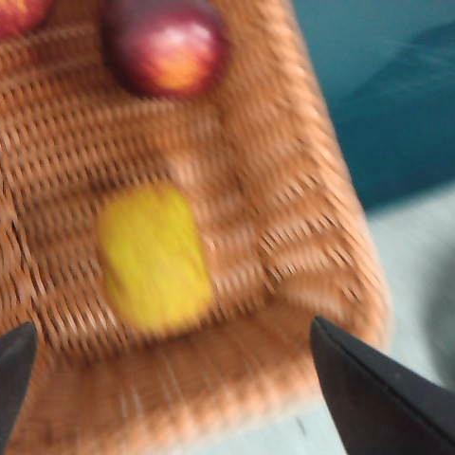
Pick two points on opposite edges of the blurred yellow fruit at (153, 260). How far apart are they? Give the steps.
Actual size ≈ 4.7 cm
Edges: (103, 273), (202, 248)
Size in pixels = √((202 − 103)² + (273 − 248)²) = 102 px
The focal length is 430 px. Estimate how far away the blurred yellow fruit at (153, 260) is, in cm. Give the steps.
Distance = focal length × actual size ÷ size in pixels = 430 × 4.7 ÷ 102 = 19.8 cm
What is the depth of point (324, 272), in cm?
21.2
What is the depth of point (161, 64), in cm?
20.6
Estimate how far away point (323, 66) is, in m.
0.27
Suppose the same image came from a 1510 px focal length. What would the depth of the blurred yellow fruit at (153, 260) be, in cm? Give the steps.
Distance = focal length × actual size ÷ size in pixels = 1510 × 4.7 ÷ 102 = 69.6 cm
